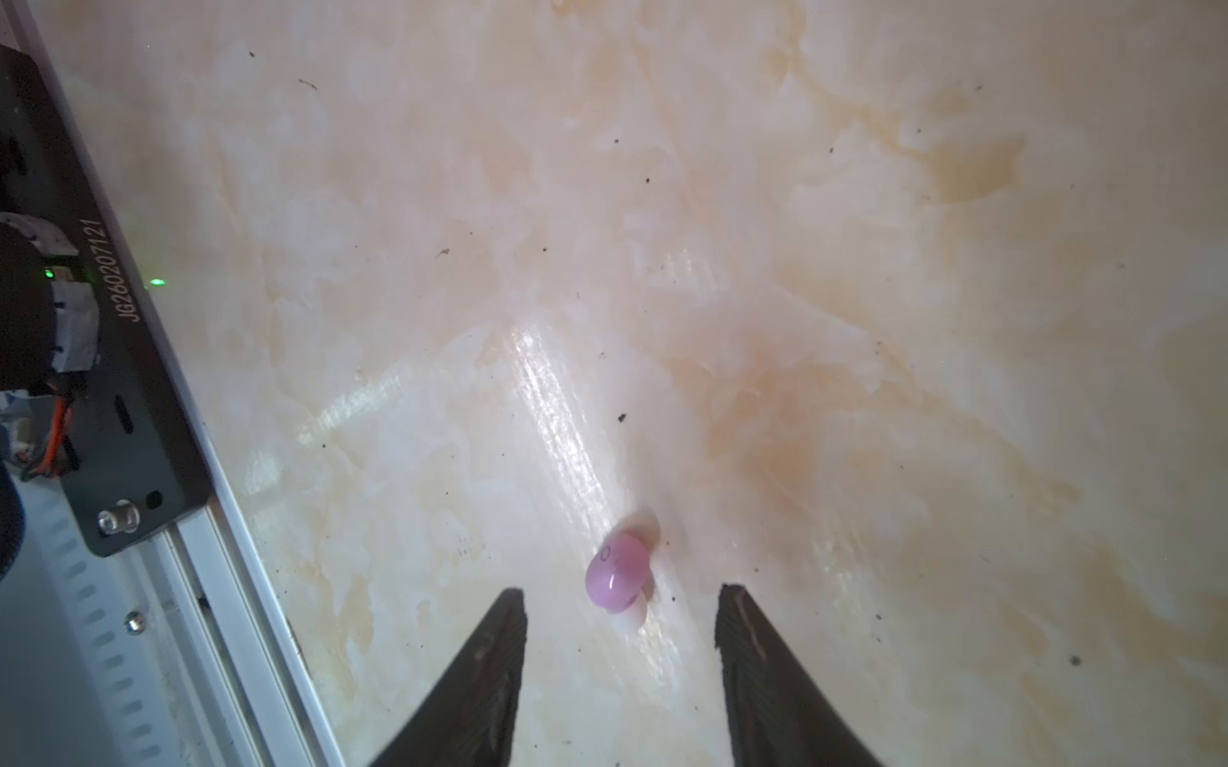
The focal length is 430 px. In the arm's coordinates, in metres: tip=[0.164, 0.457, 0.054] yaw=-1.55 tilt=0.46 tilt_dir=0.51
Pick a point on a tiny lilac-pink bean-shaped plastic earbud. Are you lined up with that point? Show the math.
Tiny lilac-pink bean-shaped plastic earbud: pixel (617, 580)
Where the gripper would land: (646, 542)
Gap right in the image ≈ -0.007 m
Gap up in the image ≈ -0.007 m
Image right, in the arm's axes = (cos(yaw), sin(yaw)) = (cos(-1.55), sin(-1.55)) = (0.021, -1.000)
Image up, in the arm's axes = (-sin(yaw), cos(yaw)) = (1.000, 0.021)
Move = gap right × image right + gap up × image up = -0.007 × (0.021, -1.000) + (-0.007) × (1.000, 0.021) = (-0.007, 0.007) m
Goal = tip + move = (0.164, 0.457) + (-0.007, 0.007) = (0.157, 0.464) m
Distance to move = √((-0.007)² + 0.007²) = 0.010 m
Lined up (within 0.02 m)? 0.010 < 0.02, so yes
